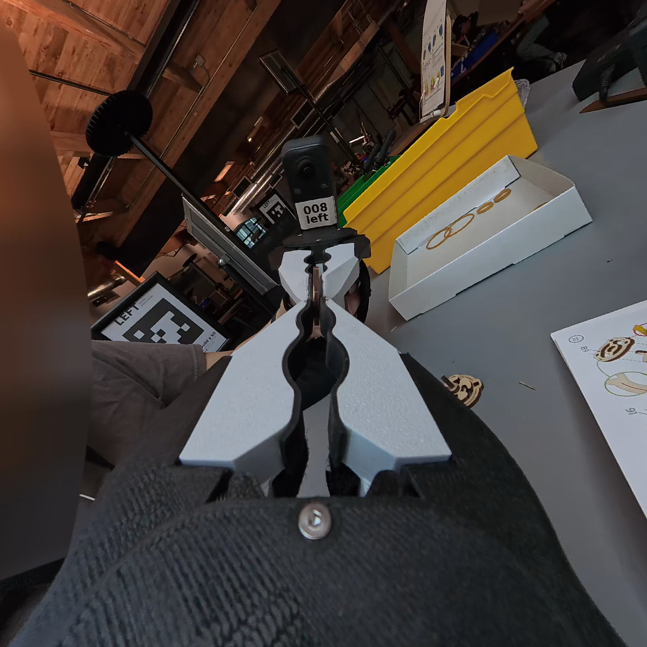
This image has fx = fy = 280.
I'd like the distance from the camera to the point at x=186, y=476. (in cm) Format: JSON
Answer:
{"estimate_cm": 6.0}
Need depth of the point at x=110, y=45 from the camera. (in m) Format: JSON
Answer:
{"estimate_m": 2.551}
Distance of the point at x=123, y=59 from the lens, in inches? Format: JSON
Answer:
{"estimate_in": 120.1}
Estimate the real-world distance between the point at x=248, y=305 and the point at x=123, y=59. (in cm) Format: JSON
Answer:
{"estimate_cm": 302.6}
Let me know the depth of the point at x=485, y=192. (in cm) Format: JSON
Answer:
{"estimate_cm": 37.6}
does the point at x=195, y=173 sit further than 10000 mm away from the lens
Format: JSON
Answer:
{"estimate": false}
